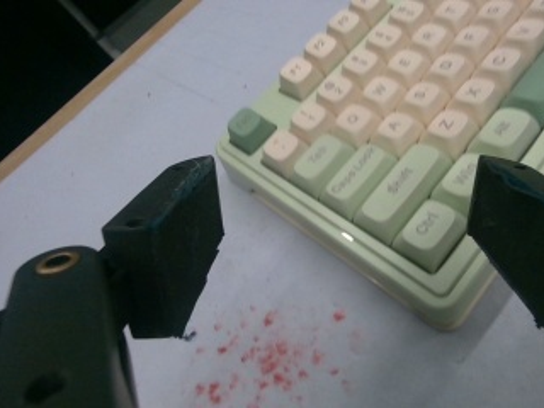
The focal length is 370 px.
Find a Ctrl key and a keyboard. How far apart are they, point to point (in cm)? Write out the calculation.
Ctrl key: pixel (432, 233), depth: about 12.3 cm
Keyboard: pixel (427, 84), depth: about 15.7 cm
Offset across the image: about 6.2 cm
Depth offset = 15.7 - 12.3 = 3.4 cm
Total distance = sqrt(offset across the image^2 + depth offset^2) = sqrt(6.2^2 + 3.4^2) = 7.1 cm
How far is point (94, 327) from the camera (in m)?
0.056
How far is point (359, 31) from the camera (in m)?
0.191
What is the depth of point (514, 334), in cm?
12.4
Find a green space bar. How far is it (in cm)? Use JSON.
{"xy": [538, 96], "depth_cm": 13.6}
